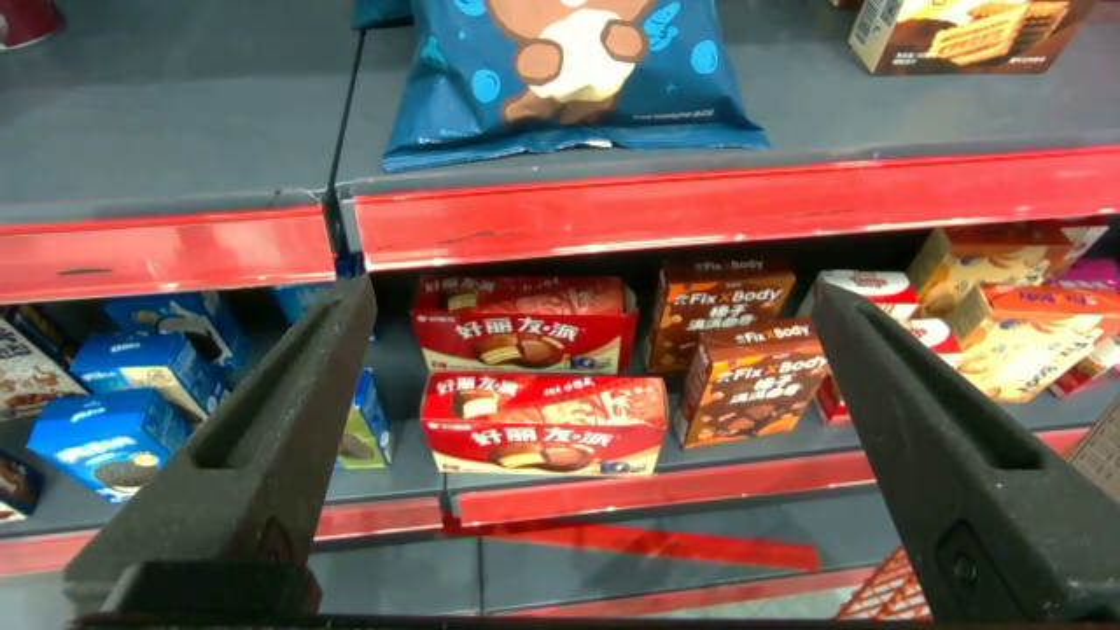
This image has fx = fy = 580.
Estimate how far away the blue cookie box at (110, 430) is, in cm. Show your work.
Real size ≈ 10.4 cm
Edges: (79, 479), (136, 391)
Size in the image = sqrt((136 - 79)^2 + (479 - 391)^2) = 105 px
Depth = focal length * real size / size in the image = 580 * 10.4 / 105 = 57.4 cm
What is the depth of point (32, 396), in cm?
58.0
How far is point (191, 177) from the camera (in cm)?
31.3
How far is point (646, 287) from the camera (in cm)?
74.0
